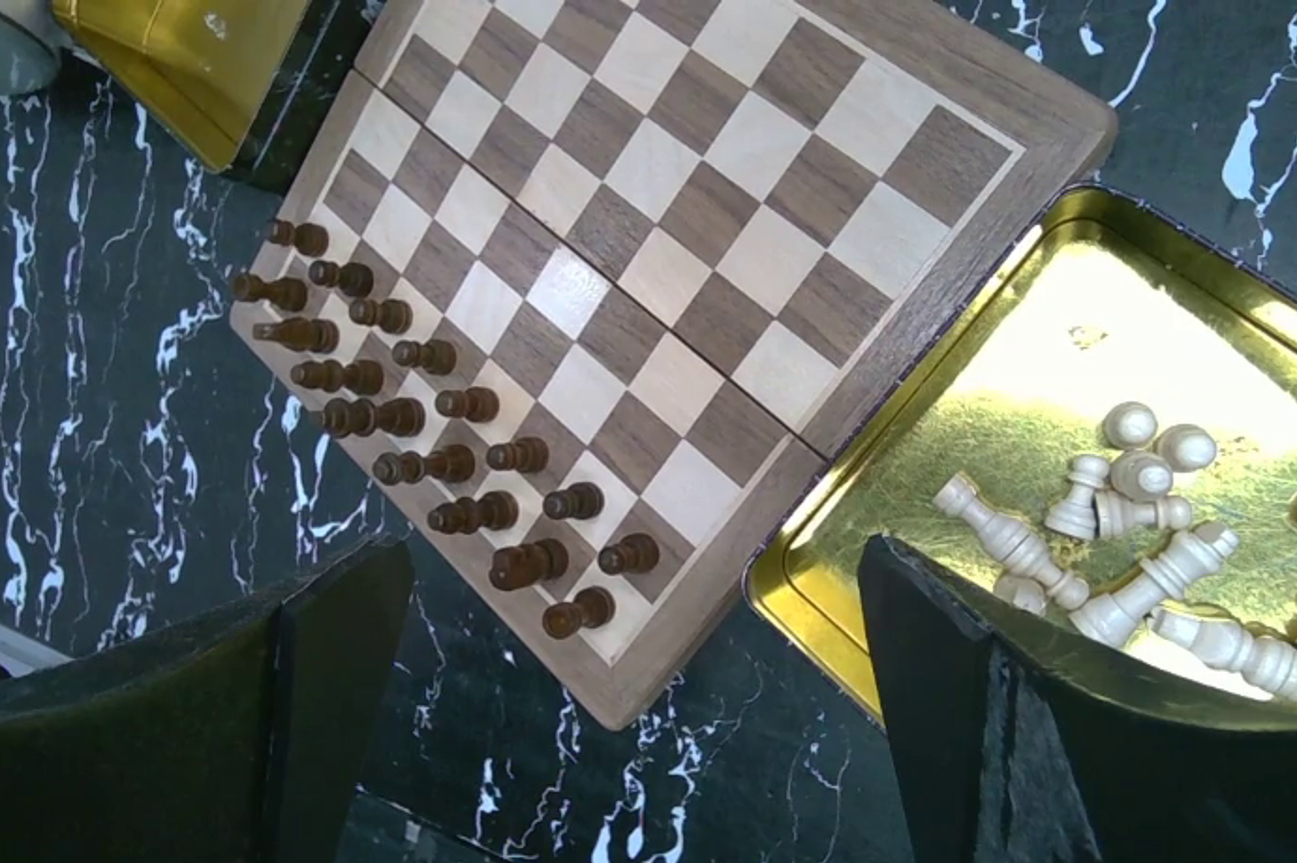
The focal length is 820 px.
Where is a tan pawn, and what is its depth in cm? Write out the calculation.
Position in the image: (1010, 543)
Endpoints: (945, 484), (1080, 605)
Span in pixels = sqrt((1080 - 945)^2 + (605 - 484)^2) = 181 px
True span: about 5.8 cm
Distance from the camera = focal length * true span / span in pixels = 820 * 5.8 / 181 = 26.3 cm
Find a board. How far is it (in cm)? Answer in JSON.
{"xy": [661, 196], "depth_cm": 31.4}
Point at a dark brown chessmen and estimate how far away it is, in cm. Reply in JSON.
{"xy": [584, 610], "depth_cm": 31.4}
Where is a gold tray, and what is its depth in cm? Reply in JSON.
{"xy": [1115, 317], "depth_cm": 27.0}
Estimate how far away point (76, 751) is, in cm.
6.6
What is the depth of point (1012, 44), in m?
0.286
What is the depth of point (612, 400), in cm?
32.5
